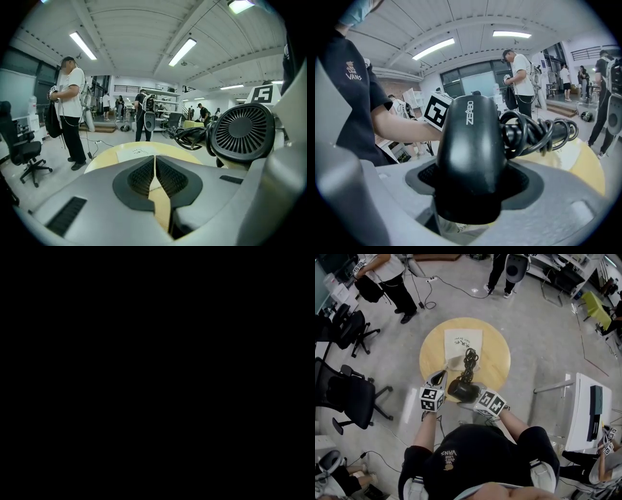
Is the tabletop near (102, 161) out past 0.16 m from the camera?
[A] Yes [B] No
A
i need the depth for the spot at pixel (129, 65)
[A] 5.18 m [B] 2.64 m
B
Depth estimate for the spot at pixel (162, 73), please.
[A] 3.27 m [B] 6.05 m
A
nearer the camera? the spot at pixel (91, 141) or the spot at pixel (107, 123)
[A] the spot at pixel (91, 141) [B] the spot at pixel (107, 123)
A
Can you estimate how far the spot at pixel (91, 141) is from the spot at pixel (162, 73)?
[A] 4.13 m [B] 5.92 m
A
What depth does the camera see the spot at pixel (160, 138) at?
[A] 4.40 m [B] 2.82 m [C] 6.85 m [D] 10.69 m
B
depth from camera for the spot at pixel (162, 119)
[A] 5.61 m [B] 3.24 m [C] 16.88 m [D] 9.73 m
B
